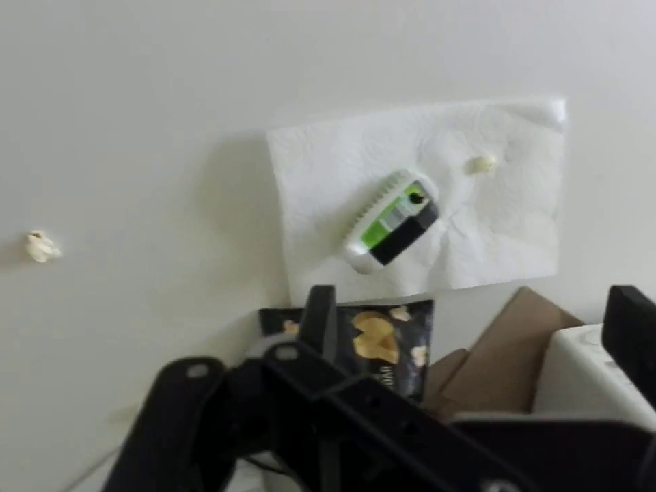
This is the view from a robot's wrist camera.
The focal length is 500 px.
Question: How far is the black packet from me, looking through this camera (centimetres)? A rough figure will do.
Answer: 48 cm

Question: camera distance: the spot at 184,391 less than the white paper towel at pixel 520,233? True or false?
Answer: true

